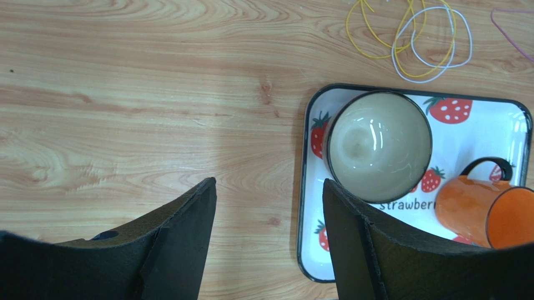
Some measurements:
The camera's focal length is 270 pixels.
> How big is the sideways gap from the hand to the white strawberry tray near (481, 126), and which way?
right by 31.4 centimeters
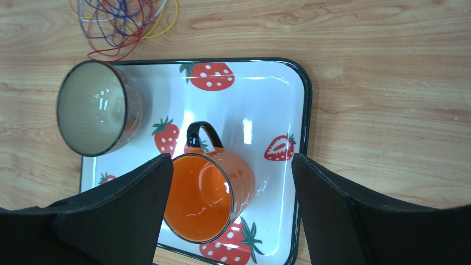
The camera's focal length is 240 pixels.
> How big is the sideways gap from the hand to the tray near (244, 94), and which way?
right by 1.6 centimeters
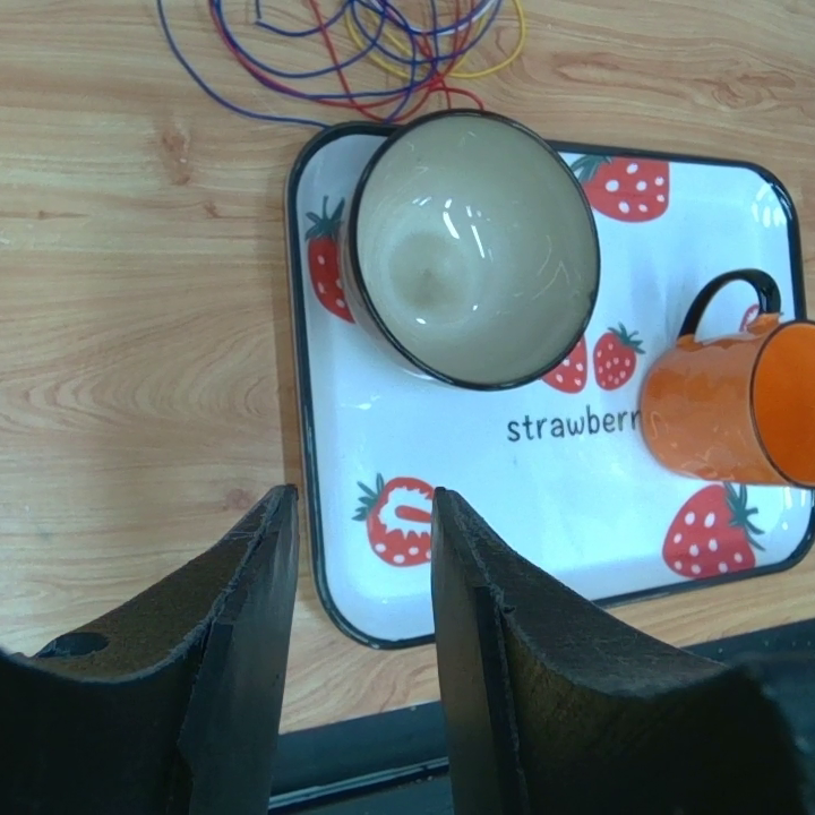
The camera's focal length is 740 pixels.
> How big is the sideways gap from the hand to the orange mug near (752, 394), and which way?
right by 19.3 centimeters
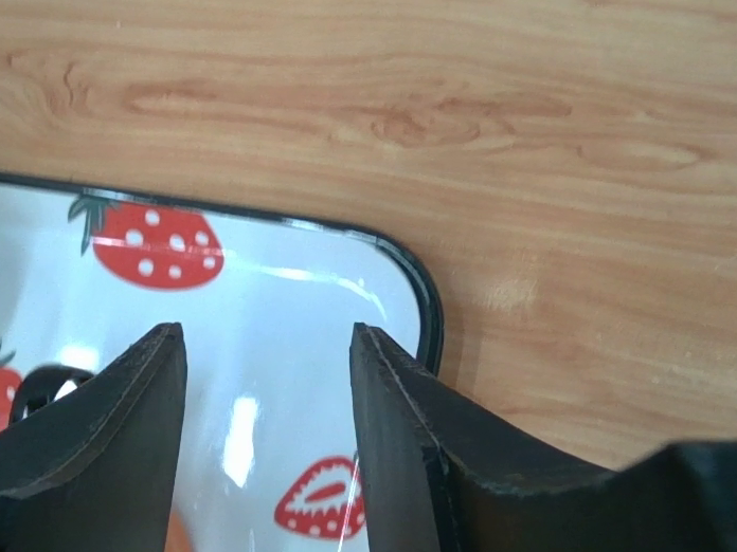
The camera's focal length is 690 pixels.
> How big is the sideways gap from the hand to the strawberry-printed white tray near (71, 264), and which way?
left by 9.3 centimeters
